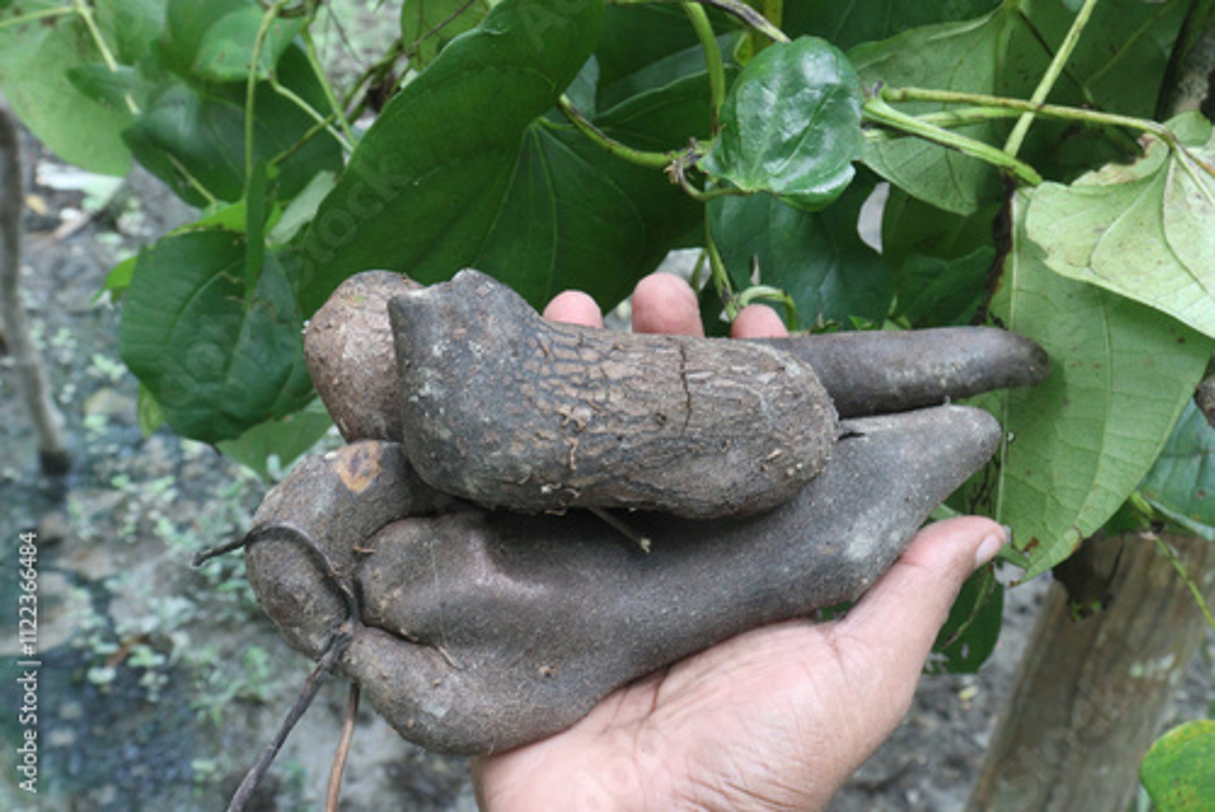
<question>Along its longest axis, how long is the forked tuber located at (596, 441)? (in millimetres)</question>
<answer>222 millimetres</answer>
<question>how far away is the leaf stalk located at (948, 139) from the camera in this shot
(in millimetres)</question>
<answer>493 millimetres</answer>
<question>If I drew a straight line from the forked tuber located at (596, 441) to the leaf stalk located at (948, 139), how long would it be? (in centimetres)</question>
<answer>13.8 centimetres</answer>
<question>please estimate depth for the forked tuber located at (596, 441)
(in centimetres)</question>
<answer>45.3 centimetres</answer>
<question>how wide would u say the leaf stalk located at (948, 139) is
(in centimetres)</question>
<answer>0.4 centimetres</answer>
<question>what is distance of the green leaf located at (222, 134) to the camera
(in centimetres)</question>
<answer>62.7 centimetres</answer>
